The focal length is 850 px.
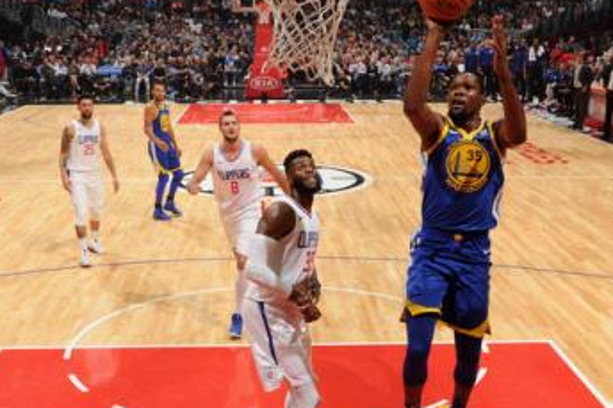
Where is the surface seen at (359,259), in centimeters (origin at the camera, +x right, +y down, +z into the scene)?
(56, 60, 919)

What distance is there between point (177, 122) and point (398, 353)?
47.7 ft

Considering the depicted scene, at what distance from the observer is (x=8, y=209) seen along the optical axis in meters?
11.5

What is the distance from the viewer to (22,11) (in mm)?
33008

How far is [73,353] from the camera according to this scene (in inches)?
254

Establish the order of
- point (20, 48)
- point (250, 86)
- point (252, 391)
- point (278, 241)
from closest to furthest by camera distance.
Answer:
1. point (278, 241)
2. point (252, 391)
3. point (250, 86)
4. point (20, 48)

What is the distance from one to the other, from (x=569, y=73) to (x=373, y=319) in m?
18.5

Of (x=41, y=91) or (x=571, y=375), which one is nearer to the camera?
(x=571, y=375)

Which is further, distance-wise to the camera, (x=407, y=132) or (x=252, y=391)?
(x=407, y=132)

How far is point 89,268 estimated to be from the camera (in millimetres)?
8802

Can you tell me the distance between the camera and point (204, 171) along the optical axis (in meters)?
6.76

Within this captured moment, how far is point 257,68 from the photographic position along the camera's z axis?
21.7 meters

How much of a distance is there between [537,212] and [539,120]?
10203mm

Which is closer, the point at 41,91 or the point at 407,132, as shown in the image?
the point at 407,132

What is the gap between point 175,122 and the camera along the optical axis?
66.3 ft

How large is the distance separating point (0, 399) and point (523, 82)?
20389 mm

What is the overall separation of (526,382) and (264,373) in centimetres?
250

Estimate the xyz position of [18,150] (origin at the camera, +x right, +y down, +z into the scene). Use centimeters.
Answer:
(-559, -104, 1642)

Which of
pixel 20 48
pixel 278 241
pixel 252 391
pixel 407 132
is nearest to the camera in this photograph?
pixel 278 241

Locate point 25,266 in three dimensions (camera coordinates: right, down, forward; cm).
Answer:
(-298, 66, 889)

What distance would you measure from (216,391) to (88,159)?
3.72 m

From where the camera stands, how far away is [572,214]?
448 inches

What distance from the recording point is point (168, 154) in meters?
10.7
